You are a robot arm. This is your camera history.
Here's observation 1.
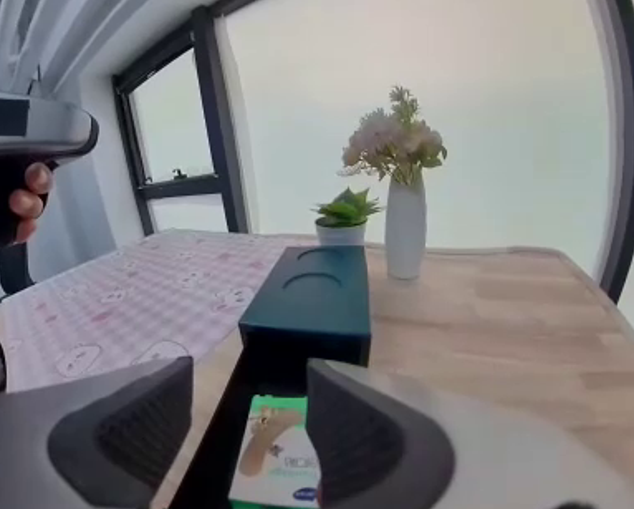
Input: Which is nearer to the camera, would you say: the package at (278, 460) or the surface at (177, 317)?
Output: the package at (278, 460)
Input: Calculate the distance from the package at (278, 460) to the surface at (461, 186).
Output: about 1.007 m
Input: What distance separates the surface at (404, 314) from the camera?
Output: about 0.397 m
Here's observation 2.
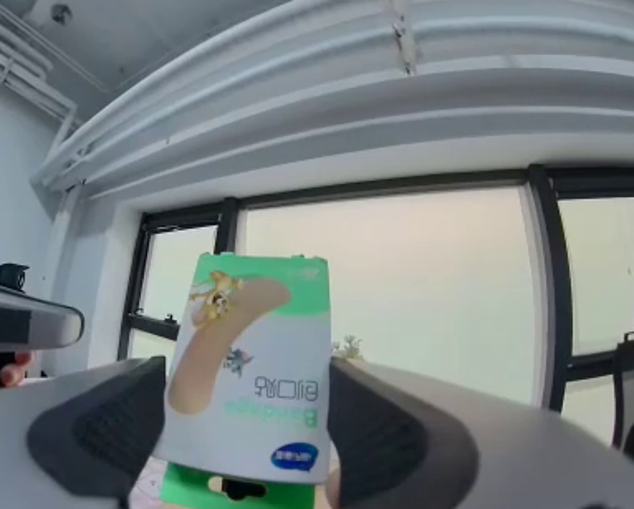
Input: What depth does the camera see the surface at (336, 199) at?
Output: about 1.395 m
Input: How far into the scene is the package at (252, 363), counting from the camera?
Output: about 0.091 m
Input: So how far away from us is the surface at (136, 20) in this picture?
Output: about 1.222 m
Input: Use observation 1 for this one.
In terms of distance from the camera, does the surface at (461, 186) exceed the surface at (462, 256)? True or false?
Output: true
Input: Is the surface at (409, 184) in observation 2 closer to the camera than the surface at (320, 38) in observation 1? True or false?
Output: false
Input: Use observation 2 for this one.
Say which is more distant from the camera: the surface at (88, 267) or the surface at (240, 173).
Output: the surface at (88, 267)
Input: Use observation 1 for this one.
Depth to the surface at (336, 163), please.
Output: about 1.038 m
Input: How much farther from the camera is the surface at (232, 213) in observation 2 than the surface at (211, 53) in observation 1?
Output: 0.593 m
